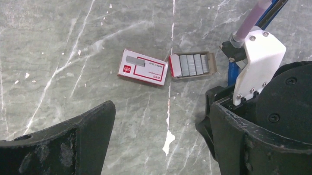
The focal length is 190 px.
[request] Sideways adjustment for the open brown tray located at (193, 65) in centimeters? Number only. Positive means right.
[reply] +4.5
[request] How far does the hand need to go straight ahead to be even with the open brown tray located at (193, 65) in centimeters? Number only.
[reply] 14.2
